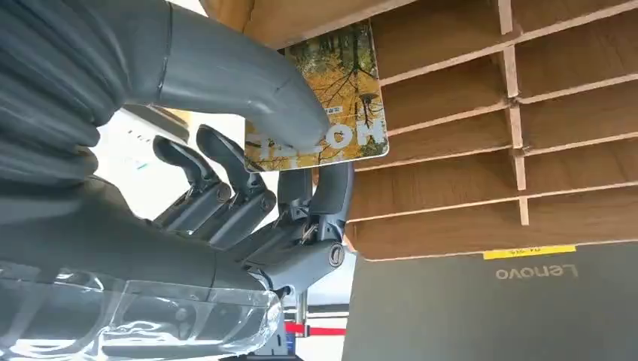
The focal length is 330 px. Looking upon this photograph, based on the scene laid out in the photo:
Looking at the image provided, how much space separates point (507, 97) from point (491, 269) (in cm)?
22.4

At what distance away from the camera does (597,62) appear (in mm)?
127

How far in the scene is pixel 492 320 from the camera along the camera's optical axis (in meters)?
0.286

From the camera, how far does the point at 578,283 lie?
0.273 metres

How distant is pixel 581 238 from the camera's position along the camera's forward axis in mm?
167

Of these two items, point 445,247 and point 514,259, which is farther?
point 514,259

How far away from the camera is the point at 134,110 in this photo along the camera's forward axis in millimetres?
275

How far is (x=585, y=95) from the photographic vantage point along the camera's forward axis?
5.80 inches

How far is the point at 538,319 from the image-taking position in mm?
272

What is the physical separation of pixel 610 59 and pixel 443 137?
0.070m

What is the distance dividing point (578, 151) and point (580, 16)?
0.244ft

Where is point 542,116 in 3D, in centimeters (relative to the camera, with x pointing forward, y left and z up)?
(15.2, -10.5, 3.2)

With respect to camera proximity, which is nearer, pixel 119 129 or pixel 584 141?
pixel 584 141

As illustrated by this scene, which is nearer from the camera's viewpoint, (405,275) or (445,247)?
(445,247)

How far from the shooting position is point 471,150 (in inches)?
6.33

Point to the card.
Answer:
(320, 98)

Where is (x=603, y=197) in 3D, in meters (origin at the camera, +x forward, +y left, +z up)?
(0.172, -0.152, -0.008)

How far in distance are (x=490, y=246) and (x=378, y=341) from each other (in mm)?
184
